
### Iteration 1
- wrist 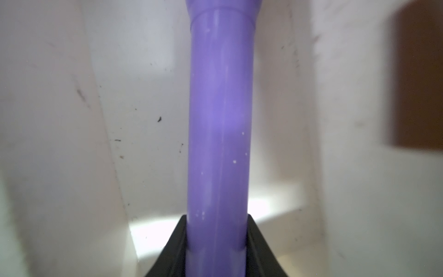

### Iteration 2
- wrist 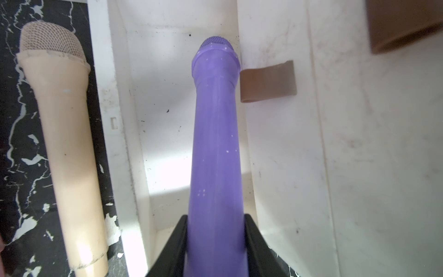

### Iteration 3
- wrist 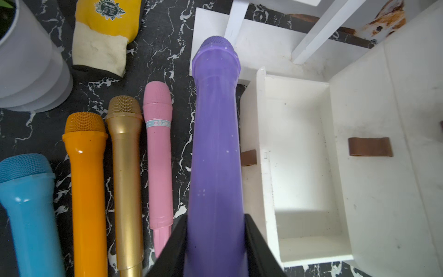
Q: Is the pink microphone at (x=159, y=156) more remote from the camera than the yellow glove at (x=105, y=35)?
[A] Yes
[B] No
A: B
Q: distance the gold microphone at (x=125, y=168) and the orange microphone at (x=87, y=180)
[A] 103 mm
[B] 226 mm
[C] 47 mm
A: C
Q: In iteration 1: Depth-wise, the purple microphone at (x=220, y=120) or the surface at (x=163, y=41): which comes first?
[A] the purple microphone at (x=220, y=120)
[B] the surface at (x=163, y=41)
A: A
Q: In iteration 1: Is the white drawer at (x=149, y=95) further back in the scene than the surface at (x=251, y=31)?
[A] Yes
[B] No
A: A
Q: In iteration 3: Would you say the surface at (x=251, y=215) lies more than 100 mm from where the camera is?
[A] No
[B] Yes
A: B
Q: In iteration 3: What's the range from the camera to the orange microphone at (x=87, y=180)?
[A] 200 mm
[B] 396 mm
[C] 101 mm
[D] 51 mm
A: A
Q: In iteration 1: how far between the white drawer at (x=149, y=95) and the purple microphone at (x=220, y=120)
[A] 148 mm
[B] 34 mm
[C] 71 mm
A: C
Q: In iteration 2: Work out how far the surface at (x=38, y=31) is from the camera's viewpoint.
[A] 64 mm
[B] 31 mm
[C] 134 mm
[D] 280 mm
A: C
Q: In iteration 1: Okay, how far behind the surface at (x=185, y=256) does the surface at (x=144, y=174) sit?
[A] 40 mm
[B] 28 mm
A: A
